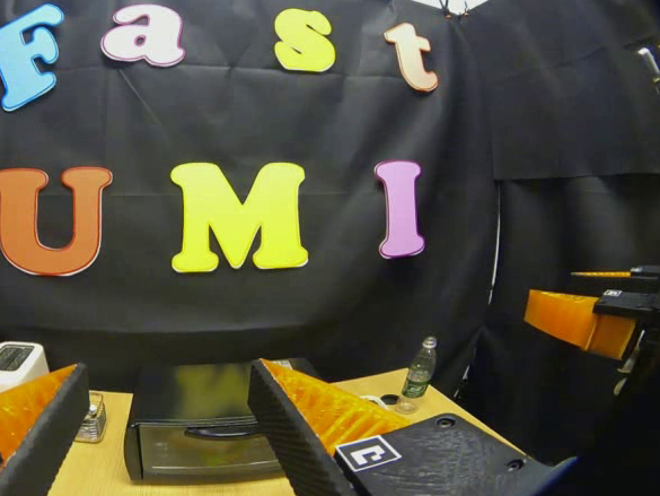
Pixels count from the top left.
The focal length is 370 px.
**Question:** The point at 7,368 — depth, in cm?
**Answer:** 41.6 cm.

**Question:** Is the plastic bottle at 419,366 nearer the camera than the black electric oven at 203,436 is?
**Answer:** No.

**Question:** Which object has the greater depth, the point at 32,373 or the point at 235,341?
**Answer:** The point at 235,341.

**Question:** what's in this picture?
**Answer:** a robot gripper with orange fingers is in front of a wooden table holding a black oven and a clear bottle, with colorful letters on a black curtain behind.

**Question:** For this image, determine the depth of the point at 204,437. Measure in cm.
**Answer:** 39.4 cm.

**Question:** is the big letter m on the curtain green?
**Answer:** no, it's yellow

